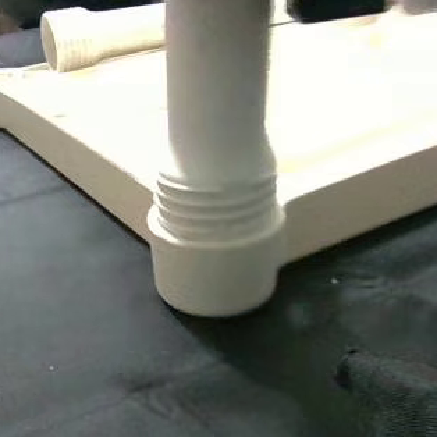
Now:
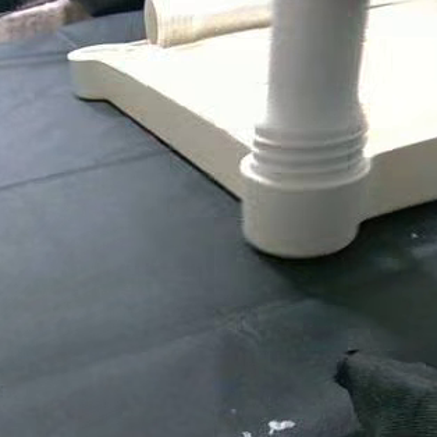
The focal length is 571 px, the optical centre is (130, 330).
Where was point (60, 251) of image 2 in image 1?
out of view
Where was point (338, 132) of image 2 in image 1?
[248, 182]
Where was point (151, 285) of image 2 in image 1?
[55, 350]
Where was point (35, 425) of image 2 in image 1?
out of view
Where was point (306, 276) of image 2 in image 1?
[223, 334]
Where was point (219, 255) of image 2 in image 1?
[131, 310]
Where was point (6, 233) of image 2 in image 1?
out of view
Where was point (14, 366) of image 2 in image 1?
out of view
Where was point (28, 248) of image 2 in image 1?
out of view
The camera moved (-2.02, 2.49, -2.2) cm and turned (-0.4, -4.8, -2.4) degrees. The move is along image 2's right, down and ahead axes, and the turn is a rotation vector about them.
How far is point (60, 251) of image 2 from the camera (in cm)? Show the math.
Match in image 1: out of view, so can't triangulate
Depth ≈ 28.7 cm
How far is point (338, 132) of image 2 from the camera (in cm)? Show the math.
Match in image 1: (248, 182)
Lens distortion: small
Without the rotation = (248, 182) rotated by (0.4, 4.8, 2.4) degrees = (306, 181)
Shift in y = 181 - 132 = 49 px
Pixels from centre = 181 - 330 = -149 px
Depth = (focal length * move down - pixels from centre * move ahead) / shift = (571 * 2.49 - (-149) * (-2.2)) / 49 = (1421.79 - 327.8) / 49 = 1093.99 / 49 = 22.3 cm
